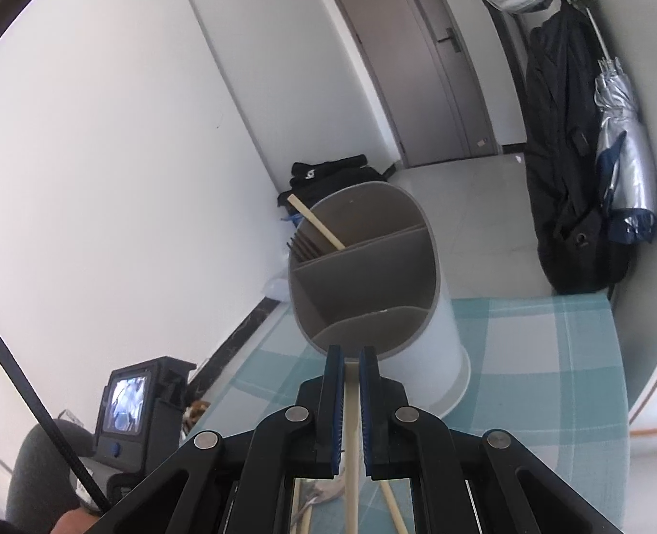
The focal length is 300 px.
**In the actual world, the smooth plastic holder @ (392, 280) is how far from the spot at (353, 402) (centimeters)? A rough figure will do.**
Somewhere around 12 centimeters.

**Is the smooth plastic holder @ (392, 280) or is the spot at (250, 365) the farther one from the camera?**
Farther: the spot at (250, 365)

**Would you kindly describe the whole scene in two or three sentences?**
A black two-fingered gripper holds a thin wooden stick above a table with a teal and white checked cloth, where a white and grey utensil holder with compartments stands. A person's knee and a small device with a lit screen are visible at the lower left. In the background there is a closed door, a pale tiled floor, and dark items and a silver umbrella hanging on the right.

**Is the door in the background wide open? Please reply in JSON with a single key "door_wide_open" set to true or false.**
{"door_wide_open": false}

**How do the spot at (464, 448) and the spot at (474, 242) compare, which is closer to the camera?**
I'd say the spot at (464, 448).

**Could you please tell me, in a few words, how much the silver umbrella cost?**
The photo can't show its price.

